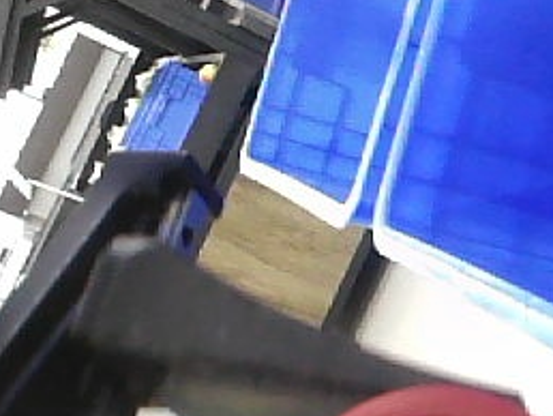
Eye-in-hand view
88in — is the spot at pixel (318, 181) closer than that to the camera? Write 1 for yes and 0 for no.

1

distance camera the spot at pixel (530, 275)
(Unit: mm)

It's about 575mm away.

